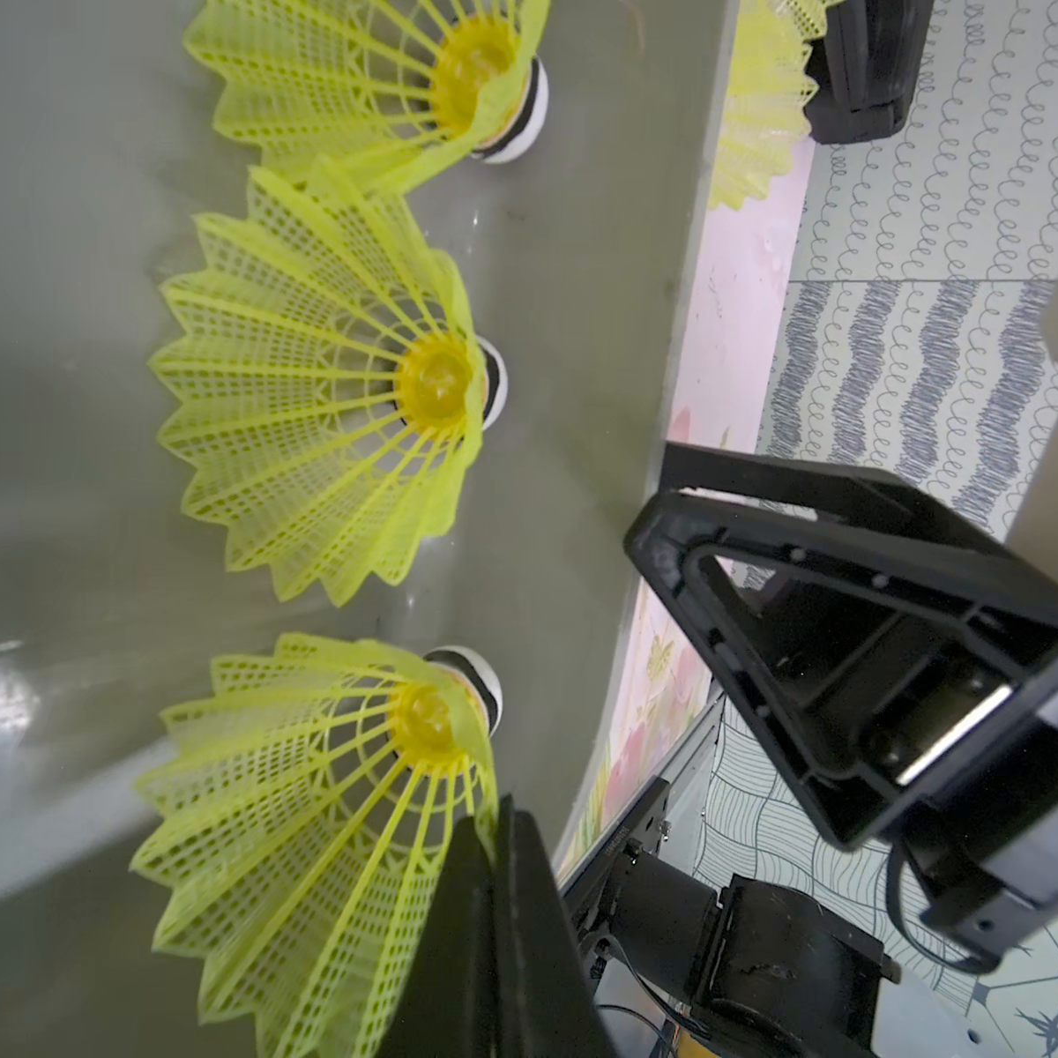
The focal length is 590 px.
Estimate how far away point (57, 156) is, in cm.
8.7
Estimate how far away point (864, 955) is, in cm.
31.7
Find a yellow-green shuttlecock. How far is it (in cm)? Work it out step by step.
Location: (390, 85)
Opposite edges: (221, 96), (528, 96)
Size in pixels = 528 - 221 = 307 px
Real size: about 6.2 cm
Distance from the camera = focal length * real size / size in pixels = 590 * 6.2 / 307 = 11.9 cm
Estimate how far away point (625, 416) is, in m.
0.150
